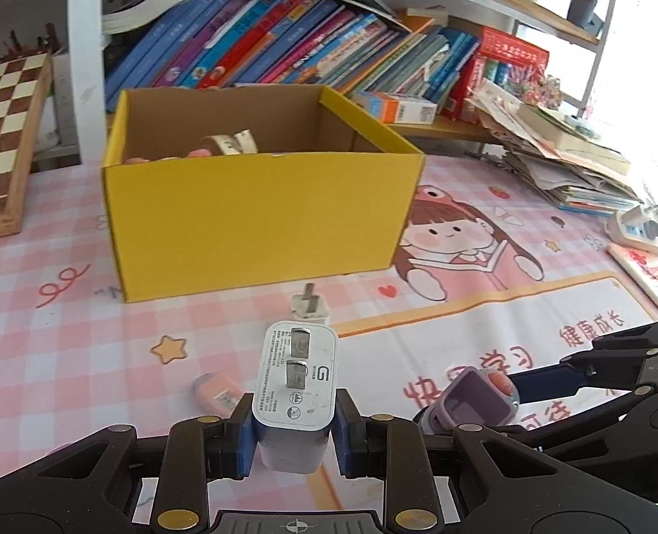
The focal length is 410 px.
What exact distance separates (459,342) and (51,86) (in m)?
0.615

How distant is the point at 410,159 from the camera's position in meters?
0.306

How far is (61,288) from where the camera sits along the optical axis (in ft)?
0.952

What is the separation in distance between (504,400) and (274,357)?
123mm

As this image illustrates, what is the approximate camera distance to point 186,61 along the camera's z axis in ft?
1.696

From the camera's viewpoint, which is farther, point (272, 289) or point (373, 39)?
point (373, 39)

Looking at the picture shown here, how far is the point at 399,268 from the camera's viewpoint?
0.389 m

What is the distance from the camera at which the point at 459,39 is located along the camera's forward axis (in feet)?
2.152

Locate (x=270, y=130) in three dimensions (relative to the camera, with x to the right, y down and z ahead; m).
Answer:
(-0.068, -0.166, 0.467)

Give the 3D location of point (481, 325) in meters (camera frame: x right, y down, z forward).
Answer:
(0.138, 0.050, 0.346)

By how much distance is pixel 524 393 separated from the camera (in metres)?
0.206

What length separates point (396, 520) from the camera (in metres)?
0.058

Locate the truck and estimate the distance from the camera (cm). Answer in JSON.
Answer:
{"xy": [478, 406], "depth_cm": 19.0}

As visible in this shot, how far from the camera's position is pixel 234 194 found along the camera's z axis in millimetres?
270

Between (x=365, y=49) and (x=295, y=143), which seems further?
(x=365, y=49)

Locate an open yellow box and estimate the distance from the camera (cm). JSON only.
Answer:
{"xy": [260, 221], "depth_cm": 29.3}

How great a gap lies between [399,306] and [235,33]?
0.460m

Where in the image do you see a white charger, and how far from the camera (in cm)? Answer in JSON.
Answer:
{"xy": [298, 384], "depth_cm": 12.7}

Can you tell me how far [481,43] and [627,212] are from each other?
0.422 m
